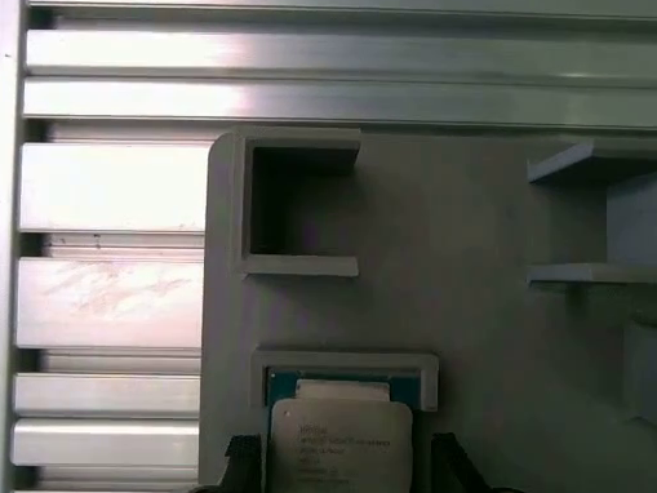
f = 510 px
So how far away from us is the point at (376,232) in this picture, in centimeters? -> The depth is 17.1cm.
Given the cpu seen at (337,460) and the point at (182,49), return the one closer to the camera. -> Pretty sure it's the cpu seen at (337,460).
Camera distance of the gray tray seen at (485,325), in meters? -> Close to 0.171m.
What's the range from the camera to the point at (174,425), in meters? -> Its depth is about 0.173m.
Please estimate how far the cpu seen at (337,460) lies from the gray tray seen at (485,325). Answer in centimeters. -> Roughly 6.5cm.
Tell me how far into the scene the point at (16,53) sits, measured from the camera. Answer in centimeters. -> Roughly 17.6cm from the viewpoint.
